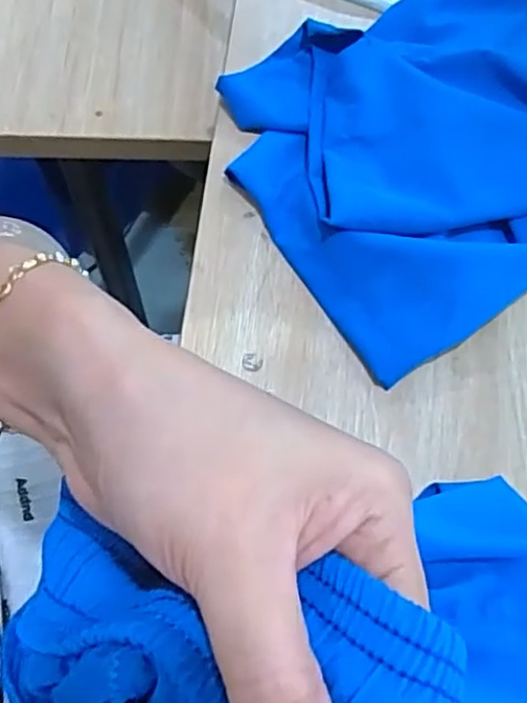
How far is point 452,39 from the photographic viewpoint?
1.540 ft

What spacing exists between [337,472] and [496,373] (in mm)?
267

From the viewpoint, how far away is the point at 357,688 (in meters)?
0.157

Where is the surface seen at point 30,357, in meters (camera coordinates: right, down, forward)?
(-0.064, 0.001, 0.196)

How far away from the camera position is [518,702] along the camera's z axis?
310 mm

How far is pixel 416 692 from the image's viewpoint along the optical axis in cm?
15.2

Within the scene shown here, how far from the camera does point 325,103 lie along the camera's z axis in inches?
17.93

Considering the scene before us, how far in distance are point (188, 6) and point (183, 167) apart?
15.2cm

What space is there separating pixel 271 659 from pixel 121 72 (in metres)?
0.499

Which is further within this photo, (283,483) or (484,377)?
(484,377)

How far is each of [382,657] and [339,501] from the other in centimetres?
3.4

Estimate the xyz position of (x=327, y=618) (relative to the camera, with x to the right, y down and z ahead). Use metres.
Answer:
(0.015, 0.062, 0.166)

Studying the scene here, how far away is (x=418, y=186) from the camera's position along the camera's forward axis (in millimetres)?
423

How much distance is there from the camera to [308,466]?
16.9cm

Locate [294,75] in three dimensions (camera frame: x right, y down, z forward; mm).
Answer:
(22, -195, 474)

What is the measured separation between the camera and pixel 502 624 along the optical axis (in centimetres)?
32.4

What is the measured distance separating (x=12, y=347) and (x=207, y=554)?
0.295ft

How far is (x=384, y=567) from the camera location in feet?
0.548

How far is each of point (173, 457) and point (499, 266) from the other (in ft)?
0.964
